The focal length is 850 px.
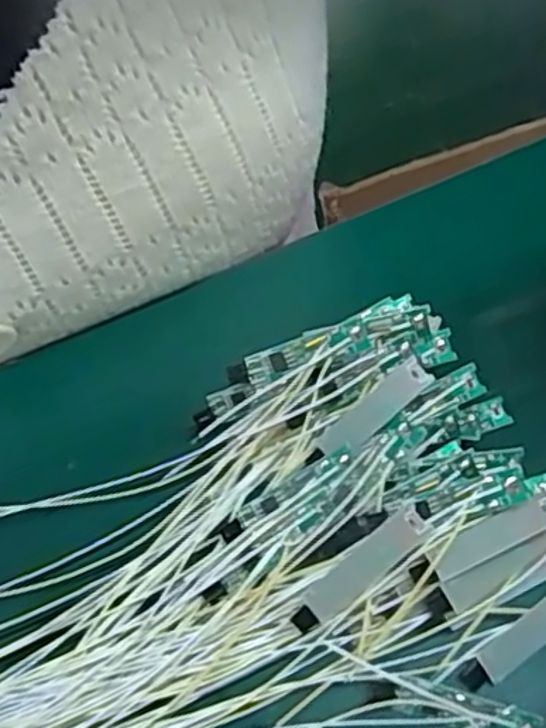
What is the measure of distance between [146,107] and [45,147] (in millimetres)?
25

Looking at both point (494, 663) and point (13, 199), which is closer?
point (494, 663)

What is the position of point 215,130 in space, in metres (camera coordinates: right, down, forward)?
(-0.014, -0.058, 0.223)

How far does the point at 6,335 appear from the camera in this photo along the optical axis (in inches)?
9.08

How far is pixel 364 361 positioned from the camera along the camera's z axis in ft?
0.671

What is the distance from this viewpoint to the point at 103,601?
0.634 ft

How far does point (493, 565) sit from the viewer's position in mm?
185

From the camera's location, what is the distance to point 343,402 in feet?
0.682

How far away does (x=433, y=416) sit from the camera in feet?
0.683

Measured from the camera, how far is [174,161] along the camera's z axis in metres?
0.222

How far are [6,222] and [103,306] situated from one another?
1.45 inches

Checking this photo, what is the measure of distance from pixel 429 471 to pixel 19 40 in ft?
0.429

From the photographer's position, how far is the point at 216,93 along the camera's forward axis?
21.9cm

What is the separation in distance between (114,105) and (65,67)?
14mm

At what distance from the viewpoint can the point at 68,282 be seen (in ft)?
0.750

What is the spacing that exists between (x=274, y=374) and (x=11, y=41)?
0.093 m

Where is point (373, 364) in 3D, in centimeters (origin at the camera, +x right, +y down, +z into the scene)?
(2.5, 0.1, 20.4)

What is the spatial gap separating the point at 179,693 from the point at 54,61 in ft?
0.466

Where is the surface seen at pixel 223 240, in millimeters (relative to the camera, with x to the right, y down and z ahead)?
(-13, -34, 244)
